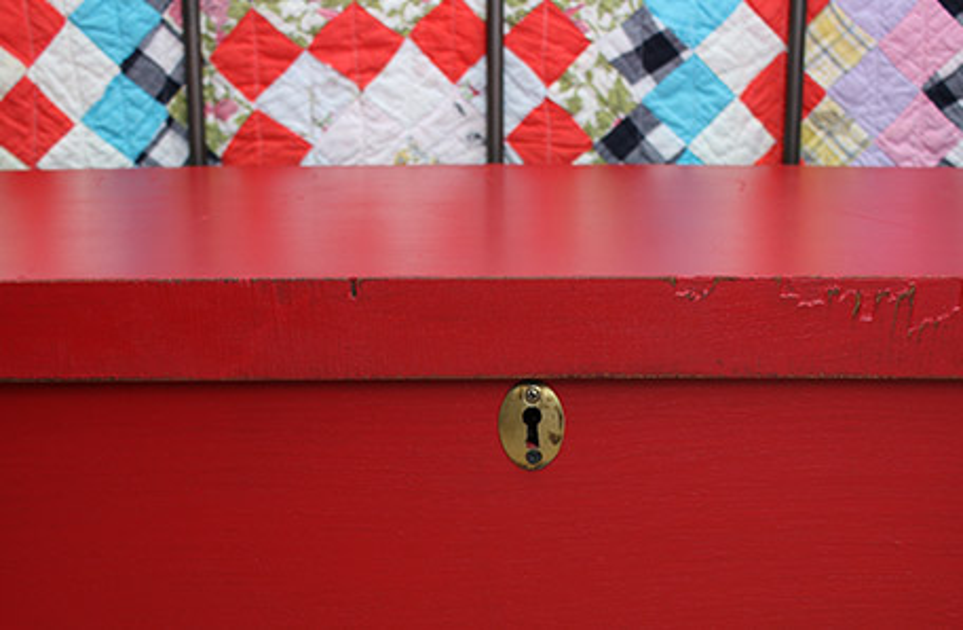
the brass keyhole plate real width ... 33 mm
